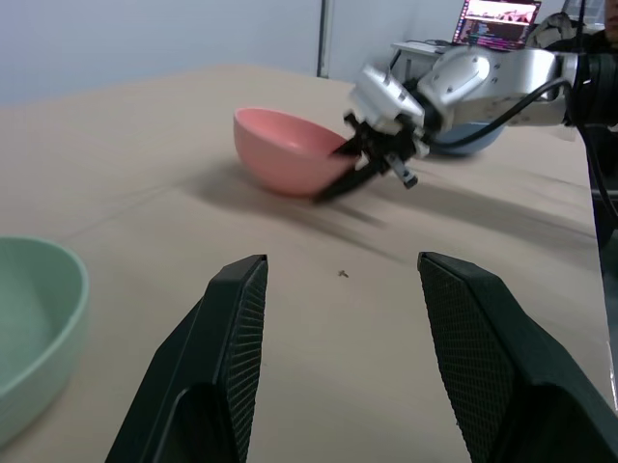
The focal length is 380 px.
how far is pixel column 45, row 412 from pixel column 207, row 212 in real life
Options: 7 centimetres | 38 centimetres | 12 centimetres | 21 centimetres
21 centimetres
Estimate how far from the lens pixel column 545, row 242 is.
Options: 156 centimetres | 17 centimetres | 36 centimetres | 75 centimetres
36 centimetres
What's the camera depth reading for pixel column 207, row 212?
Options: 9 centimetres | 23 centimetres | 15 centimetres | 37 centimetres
37 centimetres
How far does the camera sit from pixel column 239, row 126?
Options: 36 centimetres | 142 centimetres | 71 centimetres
36 centimetres
